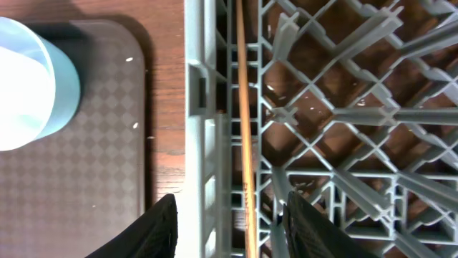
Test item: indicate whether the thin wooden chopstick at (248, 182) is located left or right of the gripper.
Right

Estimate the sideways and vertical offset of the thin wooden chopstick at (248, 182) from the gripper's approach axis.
Right 0.7 inches and down 2.1 inches

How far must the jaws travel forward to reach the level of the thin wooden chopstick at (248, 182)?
~3.6 inches

